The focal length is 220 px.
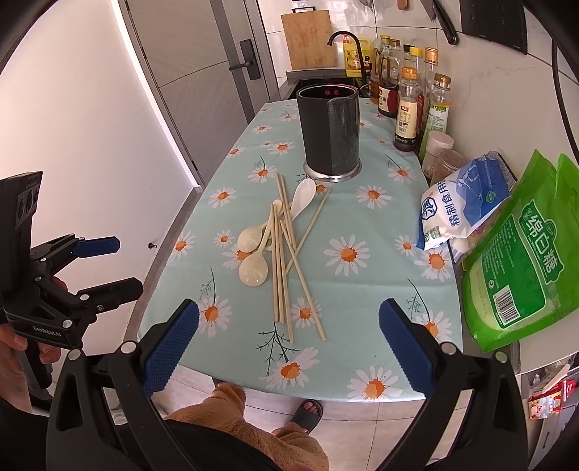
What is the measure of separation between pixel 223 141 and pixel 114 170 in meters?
0.837

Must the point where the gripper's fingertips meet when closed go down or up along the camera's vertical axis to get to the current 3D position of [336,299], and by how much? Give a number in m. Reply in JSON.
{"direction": "down", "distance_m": 0.039}

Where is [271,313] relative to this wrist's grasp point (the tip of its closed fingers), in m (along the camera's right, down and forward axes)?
(-0.022, 0.059, 0.149)

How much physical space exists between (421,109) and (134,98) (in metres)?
1.714

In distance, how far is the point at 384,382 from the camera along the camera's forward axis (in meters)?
0.198

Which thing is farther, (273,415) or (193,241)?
(273,415)

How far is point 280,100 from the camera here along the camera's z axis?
30.49 inches

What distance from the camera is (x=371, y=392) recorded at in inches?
7.68

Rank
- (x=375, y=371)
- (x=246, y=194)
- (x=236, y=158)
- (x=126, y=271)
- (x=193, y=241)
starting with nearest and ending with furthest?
(x=375, y=371), (x=193, y=241), (x=246, y=194), (x=236, y=158), (x=126, y=271)

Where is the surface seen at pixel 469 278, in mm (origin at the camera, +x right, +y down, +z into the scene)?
(251, 51, 225)

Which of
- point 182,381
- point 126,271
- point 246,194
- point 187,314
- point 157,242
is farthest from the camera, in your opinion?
point 157,242

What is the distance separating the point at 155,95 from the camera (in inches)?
46.40

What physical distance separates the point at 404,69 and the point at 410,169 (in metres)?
0.221

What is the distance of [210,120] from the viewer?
4.524 ft

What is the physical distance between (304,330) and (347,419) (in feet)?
3.070

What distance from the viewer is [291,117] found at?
635mm

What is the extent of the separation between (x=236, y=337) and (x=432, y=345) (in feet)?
0.819

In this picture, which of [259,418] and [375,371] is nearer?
[375,371]

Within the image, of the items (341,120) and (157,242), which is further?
(157,242)

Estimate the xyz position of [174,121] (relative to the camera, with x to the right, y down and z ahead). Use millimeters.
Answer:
(-876, -919, 1384)

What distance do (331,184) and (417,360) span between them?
14.65 inches

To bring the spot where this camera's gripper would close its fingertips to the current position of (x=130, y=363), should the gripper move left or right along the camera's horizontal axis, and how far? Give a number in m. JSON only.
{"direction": "left", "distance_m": 0.057}

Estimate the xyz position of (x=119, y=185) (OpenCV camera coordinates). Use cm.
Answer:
(-111.5, -36.5, 113.6)

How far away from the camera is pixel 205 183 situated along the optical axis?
6.259 ft

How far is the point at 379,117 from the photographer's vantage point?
22.12 inches

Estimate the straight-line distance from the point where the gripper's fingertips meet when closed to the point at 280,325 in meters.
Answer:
0.155

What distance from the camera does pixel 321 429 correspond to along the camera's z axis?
30.11 inches
